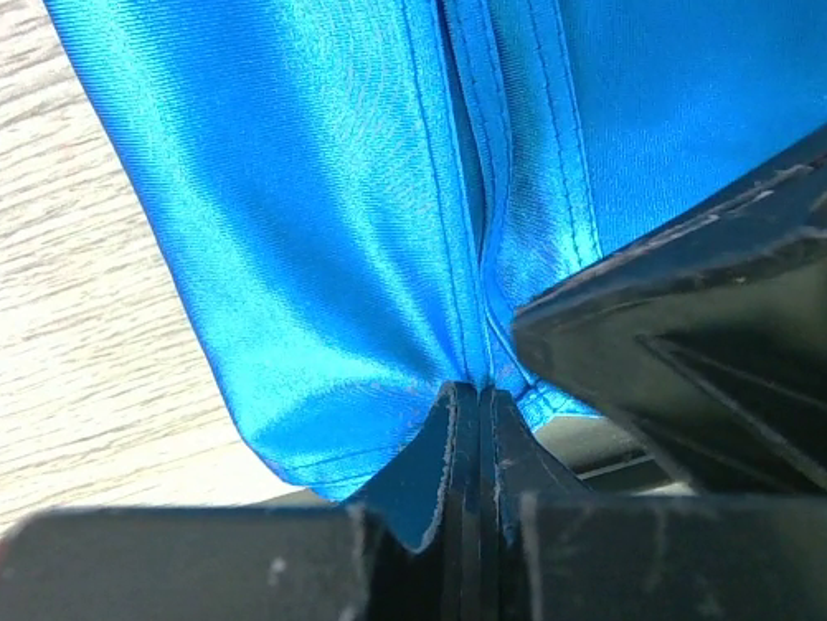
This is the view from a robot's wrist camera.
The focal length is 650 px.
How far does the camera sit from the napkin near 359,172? About 5 in.
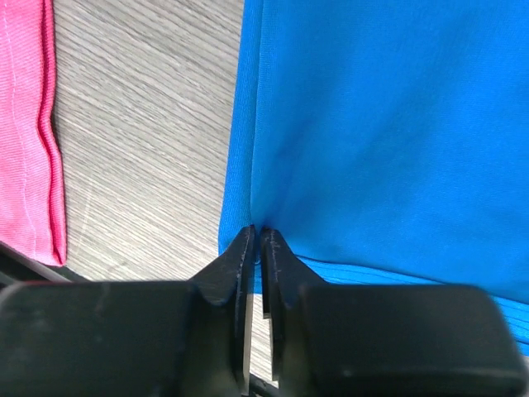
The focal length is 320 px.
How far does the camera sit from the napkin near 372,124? About 5 in.
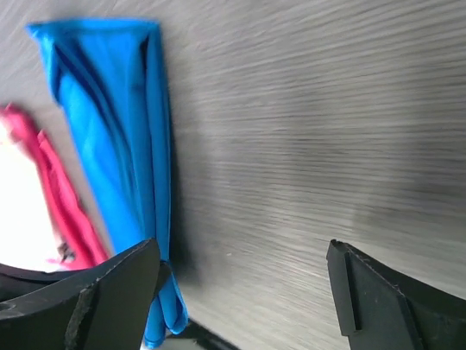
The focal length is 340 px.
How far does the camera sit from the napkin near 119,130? About 10 in.
